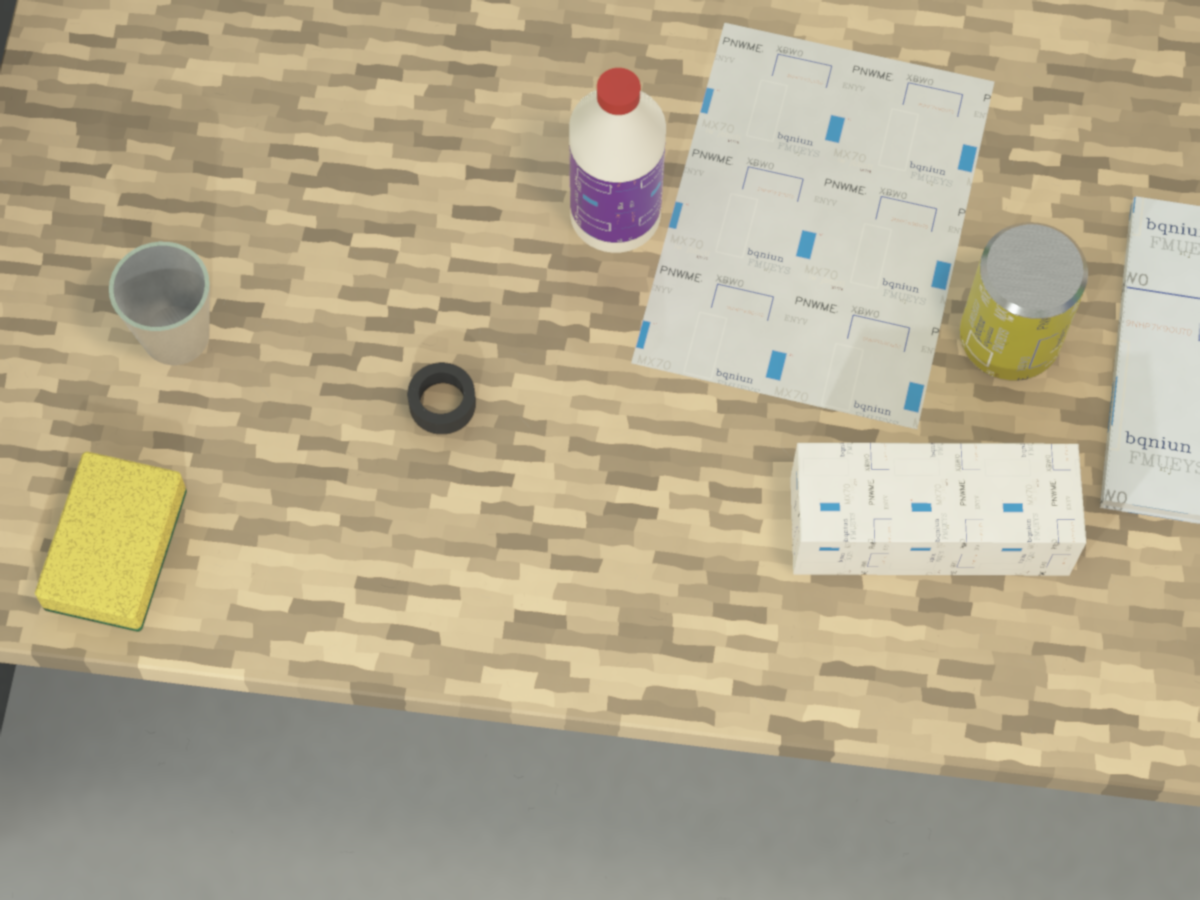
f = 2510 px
Distance from camera to the sponge at pixel (111, 541): does it exceed 1 metre?
=> Yes.
Where along the depth axis is the cup at pixel (164, 300), counting from the camera?
=> About 1.81 metres.
What depth does the camera see the can at pixel (1023, 300) at?
=> About 1.71 metres.
Measure the sponge at pixel (111, 541) to point (710, 168), straight line.
=> About 0.52 metres.
